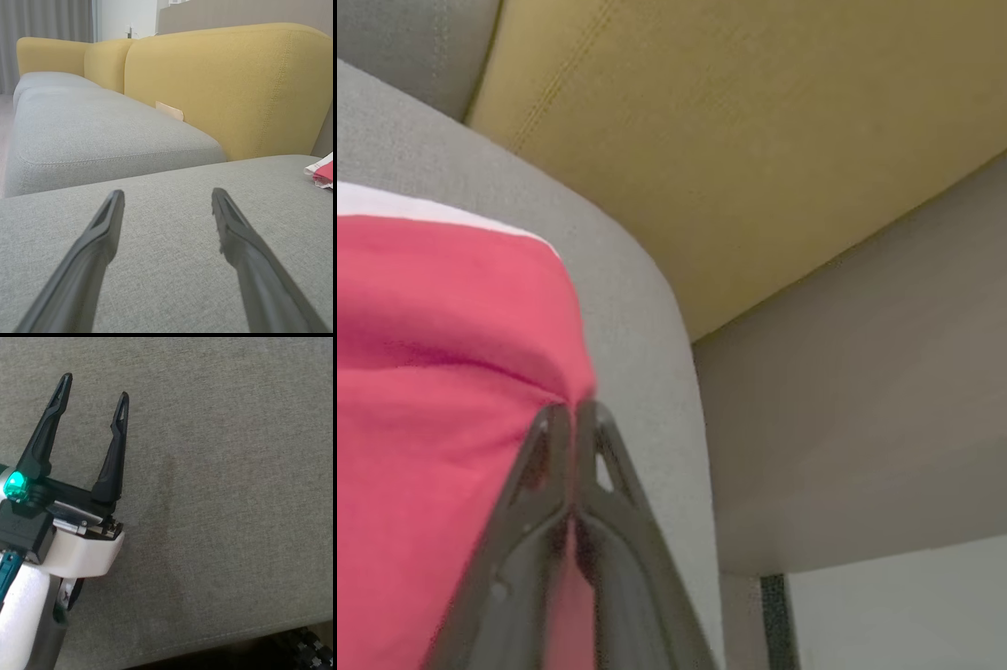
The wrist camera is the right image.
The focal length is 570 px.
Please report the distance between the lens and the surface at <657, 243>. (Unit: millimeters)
Roughly 448 millimeters.
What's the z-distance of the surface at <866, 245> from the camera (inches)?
20.1 inches, roughly.
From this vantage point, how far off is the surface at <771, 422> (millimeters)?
It's roughly 524 millimeters from the lens.
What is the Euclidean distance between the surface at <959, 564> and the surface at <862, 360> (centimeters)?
~28.3 centimeters
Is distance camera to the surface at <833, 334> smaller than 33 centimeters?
no
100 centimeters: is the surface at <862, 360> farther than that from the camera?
no
